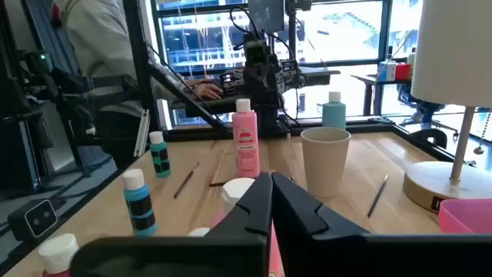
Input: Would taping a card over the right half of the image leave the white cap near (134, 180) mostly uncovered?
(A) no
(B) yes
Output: B
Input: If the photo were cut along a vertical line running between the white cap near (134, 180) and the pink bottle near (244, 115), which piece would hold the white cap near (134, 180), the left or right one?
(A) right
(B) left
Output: B
